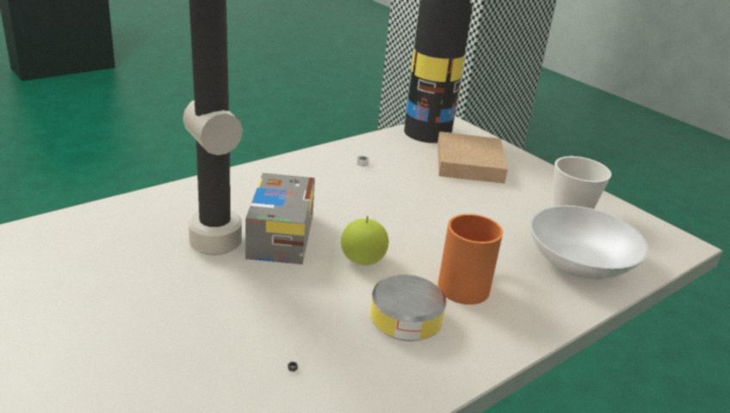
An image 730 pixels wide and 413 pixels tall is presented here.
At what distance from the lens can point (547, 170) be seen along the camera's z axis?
117.2cm

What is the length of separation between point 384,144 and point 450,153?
0.432ft

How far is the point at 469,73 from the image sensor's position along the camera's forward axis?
241.0 centimetres

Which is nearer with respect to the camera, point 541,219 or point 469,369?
point 469,369

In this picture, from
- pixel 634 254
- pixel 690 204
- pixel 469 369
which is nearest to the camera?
pixel 469 369

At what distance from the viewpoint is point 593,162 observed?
40.87 inches

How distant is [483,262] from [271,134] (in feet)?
6.96

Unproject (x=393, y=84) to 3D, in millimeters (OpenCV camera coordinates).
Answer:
(114, -483, 2742)

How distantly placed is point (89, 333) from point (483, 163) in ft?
2.12

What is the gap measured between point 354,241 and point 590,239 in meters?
0.35

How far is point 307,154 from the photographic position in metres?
1.15

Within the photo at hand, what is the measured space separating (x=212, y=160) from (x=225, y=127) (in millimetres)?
48

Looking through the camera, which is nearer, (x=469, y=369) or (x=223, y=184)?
(x=469, y=369)

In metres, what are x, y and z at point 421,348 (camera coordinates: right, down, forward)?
(0.062, 0.156, 0.757)

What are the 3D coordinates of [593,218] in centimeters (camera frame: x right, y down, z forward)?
(32.2, 1.6, 97.4)

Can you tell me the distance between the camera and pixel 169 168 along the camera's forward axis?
250.7 cm

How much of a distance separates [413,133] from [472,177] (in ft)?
0.55

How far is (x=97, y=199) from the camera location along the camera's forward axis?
228.0cm

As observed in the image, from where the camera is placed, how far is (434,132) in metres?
1.22

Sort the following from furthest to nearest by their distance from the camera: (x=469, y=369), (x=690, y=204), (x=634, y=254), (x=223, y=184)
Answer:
(x=690, y=204), (x=634, y=254), (x=223, y=184), (x=469, y=369)

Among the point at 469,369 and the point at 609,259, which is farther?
the point at 609,259

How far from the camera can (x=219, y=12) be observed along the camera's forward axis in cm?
73.8

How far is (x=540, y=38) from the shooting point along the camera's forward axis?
2568mm
